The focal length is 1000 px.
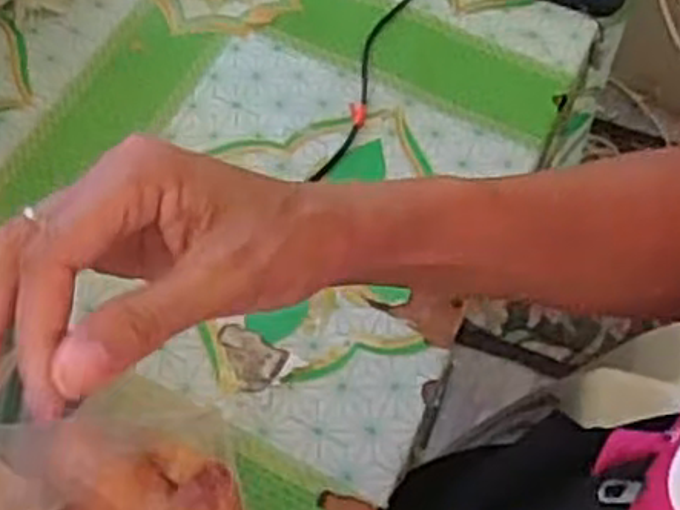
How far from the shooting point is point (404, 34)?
0.610m

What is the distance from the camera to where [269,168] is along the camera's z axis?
56.7cm

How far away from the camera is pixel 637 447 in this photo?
47.4cm

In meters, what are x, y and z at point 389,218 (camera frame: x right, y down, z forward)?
(0.016, -0.013, 0.344)

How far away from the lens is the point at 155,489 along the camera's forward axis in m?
0.347

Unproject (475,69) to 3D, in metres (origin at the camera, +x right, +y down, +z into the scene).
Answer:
(0.080, -0.114, 0.604)

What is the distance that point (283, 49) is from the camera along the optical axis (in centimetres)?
60.1

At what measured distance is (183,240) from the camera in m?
0.303

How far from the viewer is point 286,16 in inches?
24.17

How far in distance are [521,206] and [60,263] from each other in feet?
0.570

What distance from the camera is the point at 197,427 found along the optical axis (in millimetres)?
483

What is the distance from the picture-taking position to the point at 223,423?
1.603ft

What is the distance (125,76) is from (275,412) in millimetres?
223

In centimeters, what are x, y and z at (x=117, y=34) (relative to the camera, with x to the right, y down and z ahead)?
(-13.8, -13.5, 59.0)
